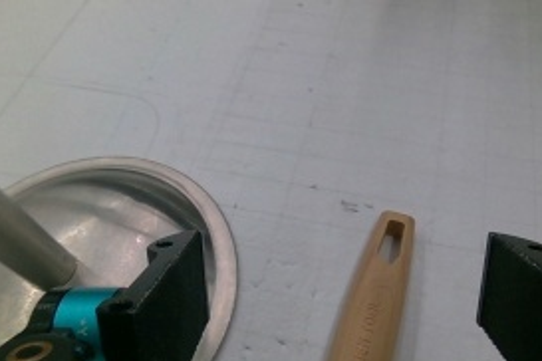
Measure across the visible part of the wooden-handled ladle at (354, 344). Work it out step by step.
Actual span ≈ 2.4 cm
Edges: (333, 339), (394, 356)
Apparent span = √((394 − 333)² + (356 − 339)²) = 63 px
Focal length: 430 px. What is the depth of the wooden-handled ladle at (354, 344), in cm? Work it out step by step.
Distance = focal length × actual span ÷ apparent span = 430 × 2.4 ÷ 63 = 16.4 cm
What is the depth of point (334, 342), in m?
0.166
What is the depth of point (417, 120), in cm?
23.9
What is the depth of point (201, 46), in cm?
27.5
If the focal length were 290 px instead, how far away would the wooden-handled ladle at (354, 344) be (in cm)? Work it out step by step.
Distance = focal length × actual span ÷ apparent span = 290 × 2.4 ÷ 63 = 11.0 cm
